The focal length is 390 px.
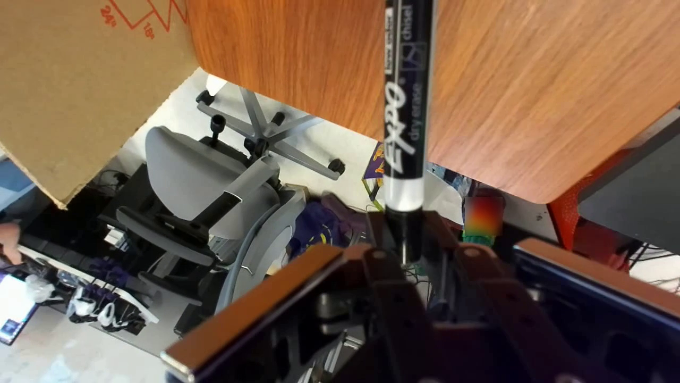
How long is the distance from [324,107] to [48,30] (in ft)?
0.65

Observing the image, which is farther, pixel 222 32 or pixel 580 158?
pixel 222 32

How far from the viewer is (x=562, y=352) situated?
0.251 ft

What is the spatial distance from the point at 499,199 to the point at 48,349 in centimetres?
293.3

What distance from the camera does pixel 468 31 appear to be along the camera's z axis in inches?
9.49

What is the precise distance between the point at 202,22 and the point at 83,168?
0.15 metres

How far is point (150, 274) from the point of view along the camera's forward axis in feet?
4.78

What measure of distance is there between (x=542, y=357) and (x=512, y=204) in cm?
159.5

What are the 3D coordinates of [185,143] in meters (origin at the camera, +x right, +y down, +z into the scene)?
(-0.465, -0.146, 1.178)

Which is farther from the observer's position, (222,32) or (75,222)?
(75,222)

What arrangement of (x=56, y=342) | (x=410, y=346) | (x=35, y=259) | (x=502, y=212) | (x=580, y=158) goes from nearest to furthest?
(x=410, y=346), (x=580, y=158), (x=502, y=212), (x=35, y=259), (x=56, y=342)

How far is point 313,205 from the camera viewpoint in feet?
6.70

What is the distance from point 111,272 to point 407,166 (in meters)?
2.63

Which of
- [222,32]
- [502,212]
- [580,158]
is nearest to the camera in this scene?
[580,158]

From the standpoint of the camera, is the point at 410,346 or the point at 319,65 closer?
the point at 410,346

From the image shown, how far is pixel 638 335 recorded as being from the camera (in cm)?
9.7

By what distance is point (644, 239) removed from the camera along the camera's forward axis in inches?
13.88

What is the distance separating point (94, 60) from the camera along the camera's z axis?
265 millimetres

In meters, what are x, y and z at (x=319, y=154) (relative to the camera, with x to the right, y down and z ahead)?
(-0.090, -0.166, 1.744)

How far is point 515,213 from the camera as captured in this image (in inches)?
61.90

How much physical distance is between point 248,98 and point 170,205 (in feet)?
1.55

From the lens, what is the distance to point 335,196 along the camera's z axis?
2.01 metres

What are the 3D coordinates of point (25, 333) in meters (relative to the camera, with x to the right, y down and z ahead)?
(-2.070, 0.935, 2.578)
